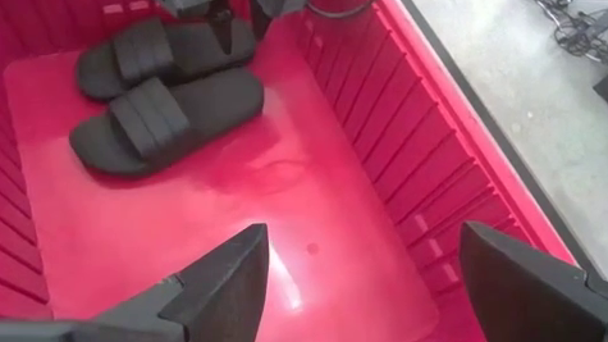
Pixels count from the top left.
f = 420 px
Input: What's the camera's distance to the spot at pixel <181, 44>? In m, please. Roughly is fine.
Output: About 0.56 metres
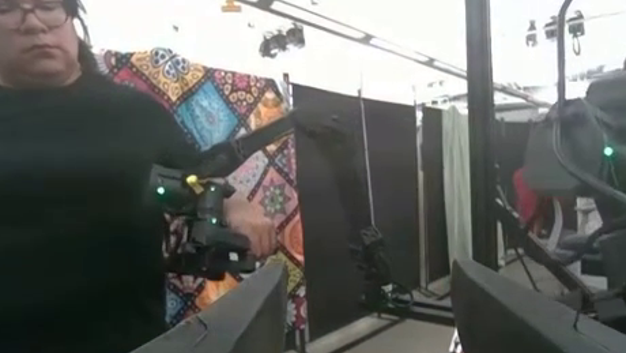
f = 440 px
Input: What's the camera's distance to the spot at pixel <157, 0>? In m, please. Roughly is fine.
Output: About 2.25 metres
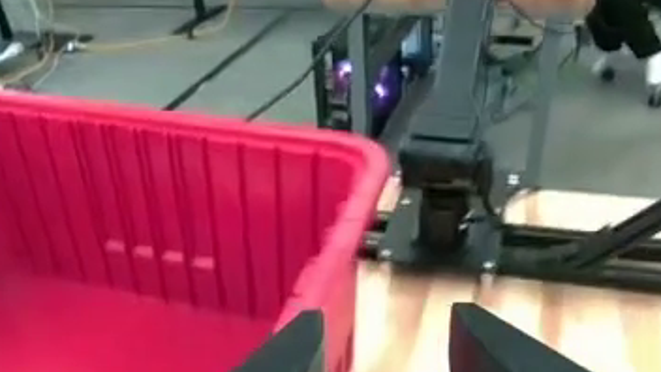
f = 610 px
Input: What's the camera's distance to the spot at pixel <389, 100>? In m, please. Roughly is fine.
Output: About 2.52 metres
